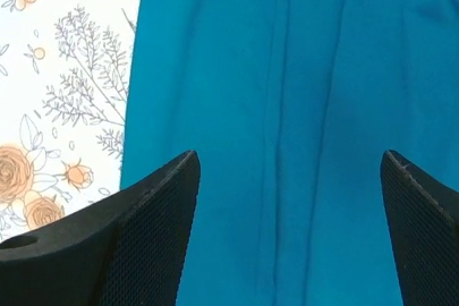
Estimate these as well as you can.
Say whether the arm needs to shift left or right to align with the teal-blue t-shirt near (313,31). Right
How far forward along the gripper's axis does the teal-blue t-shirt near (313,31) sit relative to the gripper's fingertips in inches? 5 in
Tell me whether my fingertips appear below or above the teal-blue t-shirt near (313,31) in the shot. Below
